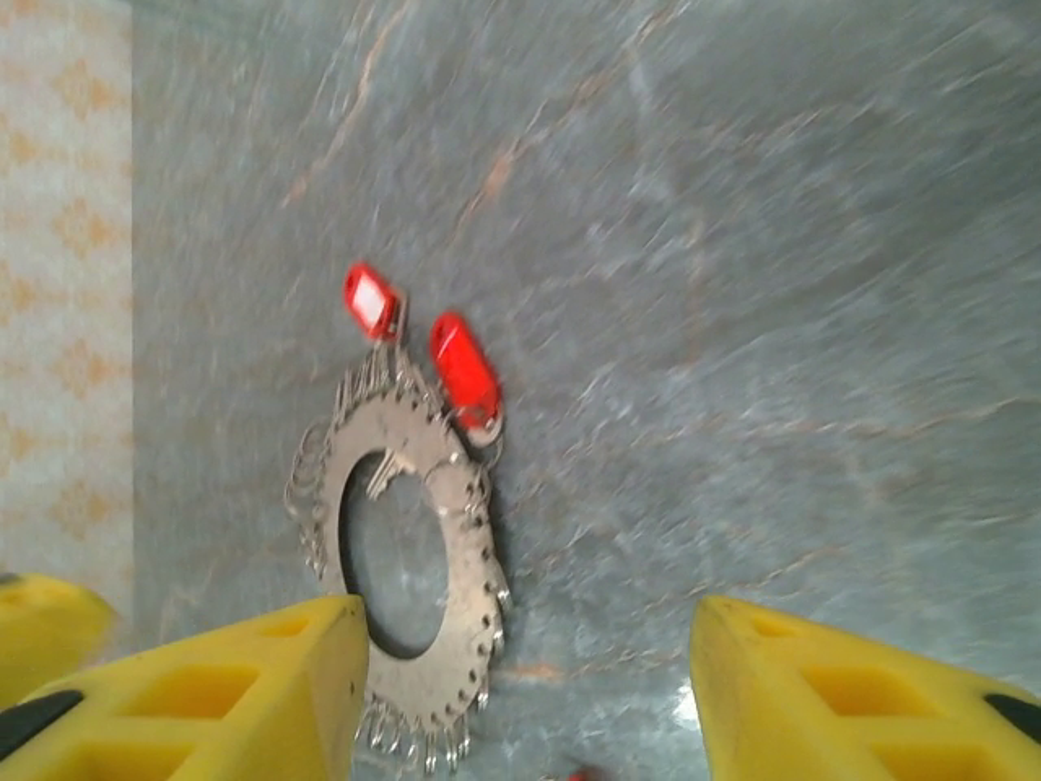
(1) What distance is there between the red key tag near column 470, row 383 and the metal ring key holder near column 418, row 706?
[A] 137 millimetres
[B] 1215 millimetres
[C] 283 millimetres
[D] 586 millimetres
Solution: [A] 137 millimetres
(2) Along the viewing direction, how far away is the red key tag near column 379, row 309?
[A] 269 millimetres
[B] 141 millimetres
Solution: [A] 269 millimetres
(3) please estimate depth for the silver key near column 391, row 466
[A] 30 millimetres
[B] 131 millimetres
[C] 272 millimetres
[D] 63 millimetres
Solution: [C] 272 millimetres
